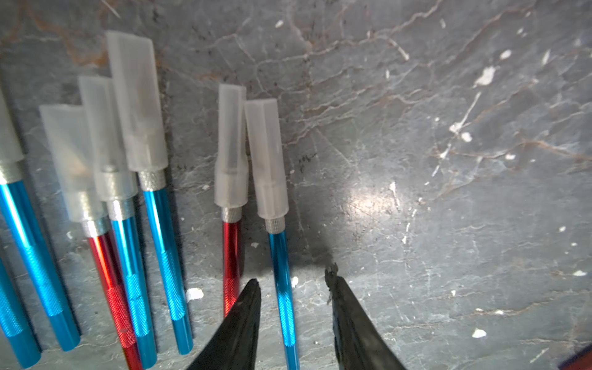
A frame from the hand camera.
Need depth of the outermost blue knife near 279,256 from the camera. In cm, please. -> 9.3
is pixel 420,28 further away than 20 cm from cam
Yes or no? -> no
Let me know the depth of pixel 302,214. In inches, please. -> 3.6
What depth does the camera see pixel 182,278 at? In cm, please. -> 10.1
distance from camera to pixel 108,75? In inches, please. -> 2.9
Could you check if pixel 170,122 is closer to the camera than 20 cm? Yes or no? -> yes
